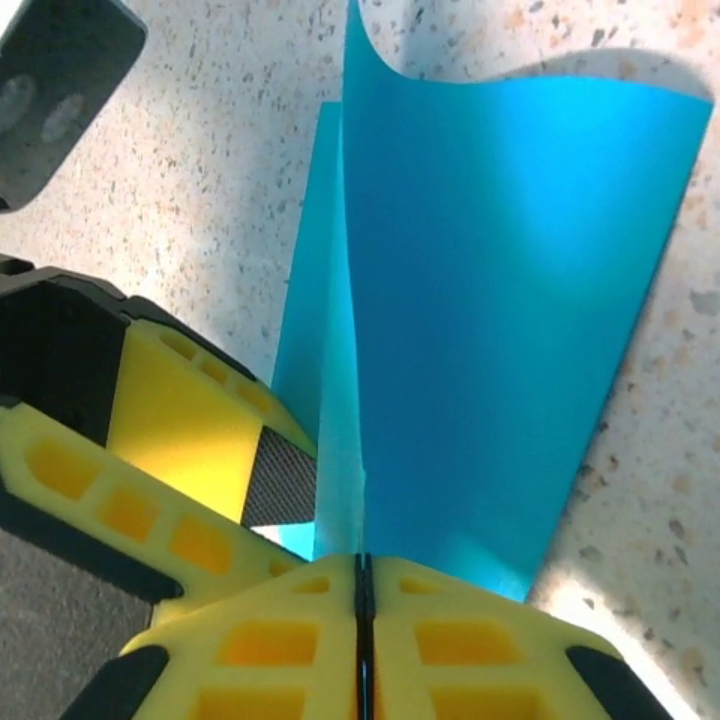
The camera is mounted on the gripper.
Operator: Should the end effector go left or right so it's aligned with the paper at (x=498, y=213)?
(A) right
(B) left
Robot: (A) right
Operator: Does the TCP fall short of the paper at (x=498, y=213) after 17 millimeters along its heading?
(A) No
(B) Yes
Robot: (B) Yes
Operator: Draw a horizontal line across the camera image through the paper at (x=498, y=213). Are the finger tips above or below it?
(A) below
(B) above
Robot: (A) below
